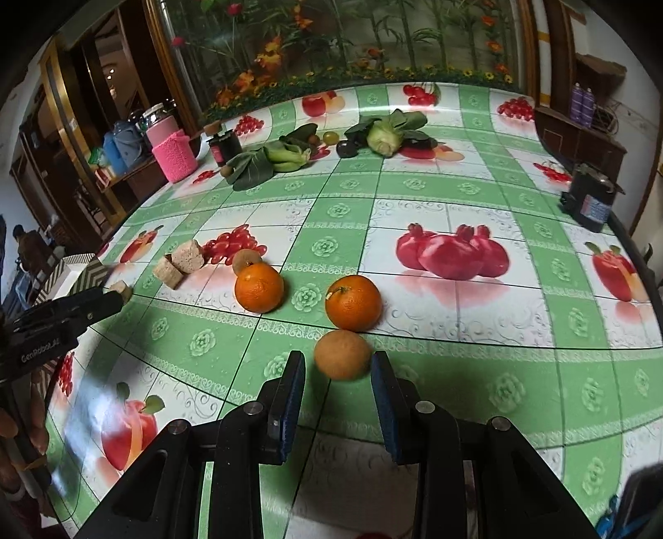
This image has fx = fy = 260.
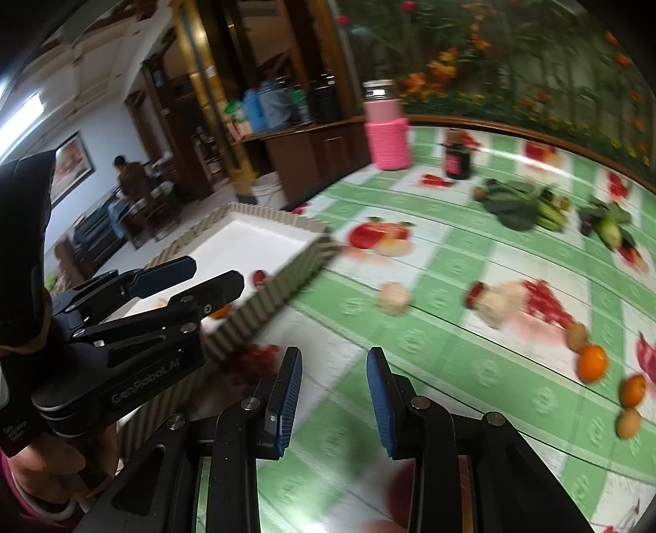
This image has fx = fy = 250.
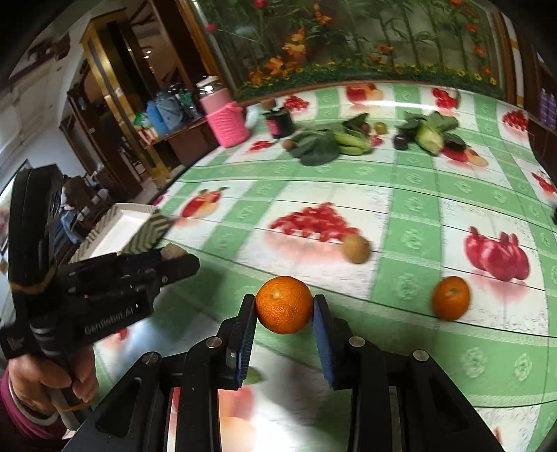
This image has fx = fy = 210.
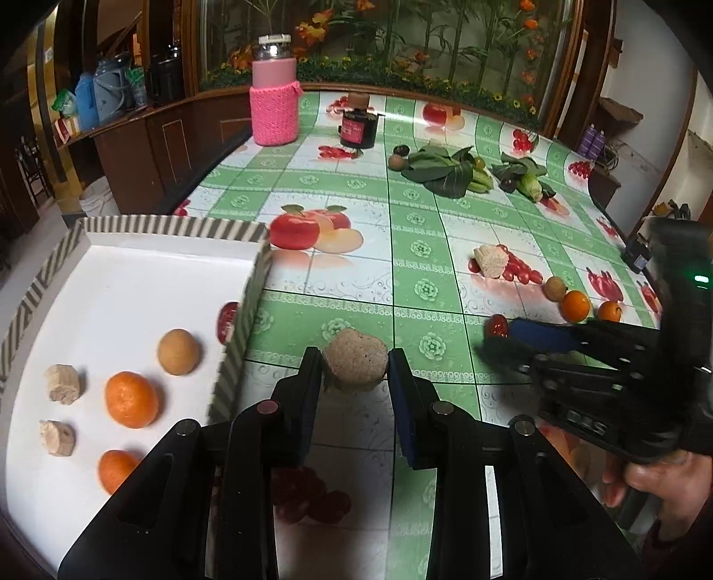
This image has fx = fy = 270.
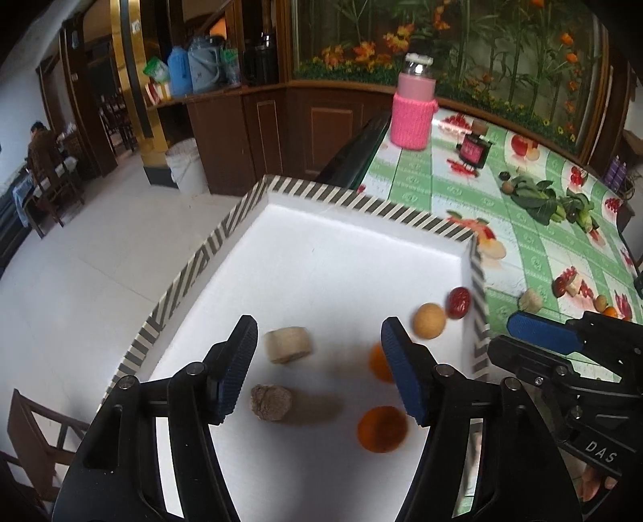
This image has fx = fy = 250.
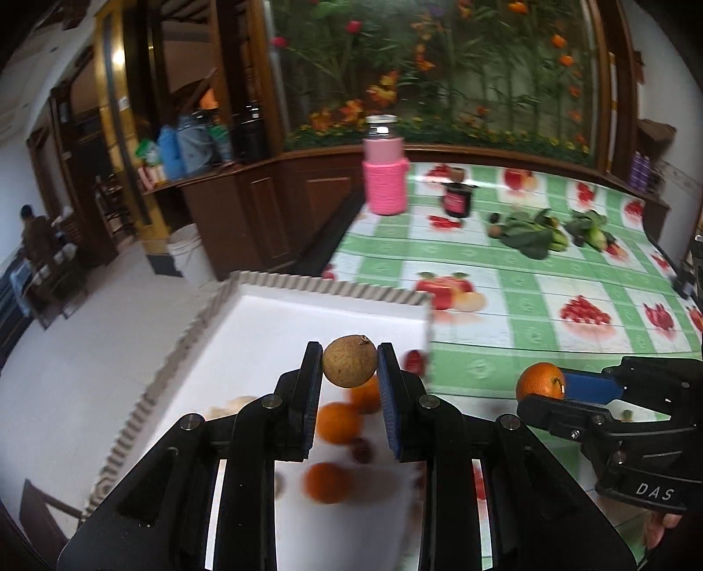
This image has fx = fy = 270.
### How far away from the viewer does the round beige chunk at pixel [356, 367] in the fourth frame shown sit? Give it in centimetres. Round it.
11cm

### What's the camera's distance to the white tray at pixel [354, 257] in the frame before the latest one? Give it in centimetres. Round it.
23cm

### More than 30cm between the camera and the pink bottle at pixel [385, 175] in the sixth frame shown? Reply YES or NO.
YES

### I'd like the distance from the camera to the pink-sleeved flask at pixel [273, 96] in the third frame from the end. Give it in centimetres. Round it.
32cm

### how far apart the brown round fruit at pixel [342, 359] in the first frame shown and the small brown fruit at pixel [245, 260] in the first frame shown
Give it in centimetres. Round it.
11cm

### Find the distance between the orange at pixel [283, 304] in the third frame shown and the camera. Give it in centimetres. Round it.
11cm

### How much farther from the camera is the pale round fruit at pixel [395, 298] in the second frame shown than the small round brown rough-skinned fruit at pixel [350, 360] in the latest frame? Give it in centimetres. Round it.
11cm

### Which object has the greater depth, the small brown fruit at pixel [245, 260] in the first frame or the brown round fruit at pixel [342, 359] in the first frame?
the small brown fruit

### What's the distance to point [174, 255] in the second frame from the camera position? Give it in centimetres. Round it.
34cm

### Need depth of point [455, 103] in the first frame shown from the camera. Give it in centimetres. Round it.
33cm

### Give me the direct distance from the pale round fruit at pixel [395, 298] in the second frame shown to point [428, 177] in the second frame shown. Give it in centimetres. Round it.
31cm

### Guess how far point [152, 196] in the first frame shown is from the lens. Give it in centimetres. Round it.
44cm

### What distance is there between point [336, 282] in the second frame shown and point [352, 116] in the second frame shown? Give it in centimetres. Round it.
137cm

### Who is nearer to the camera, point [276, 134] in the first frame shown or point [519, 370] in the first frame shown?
point [519, 370] in the first frame shown

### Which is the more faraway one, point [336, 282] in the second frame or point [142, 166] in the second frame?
point [142, 166] in the second frame

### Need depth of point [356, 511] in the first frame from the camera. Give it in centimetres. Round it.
9cm

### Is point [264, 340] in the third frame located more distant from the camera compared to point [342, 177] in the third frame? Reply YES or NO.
NO

